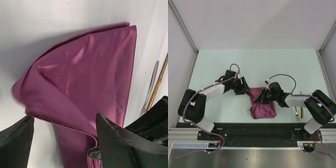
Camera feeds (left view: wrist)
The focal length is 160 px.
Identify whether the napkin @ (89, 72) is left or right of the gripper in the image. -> right
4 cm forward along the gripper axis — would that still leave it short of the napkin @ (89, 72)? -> yes
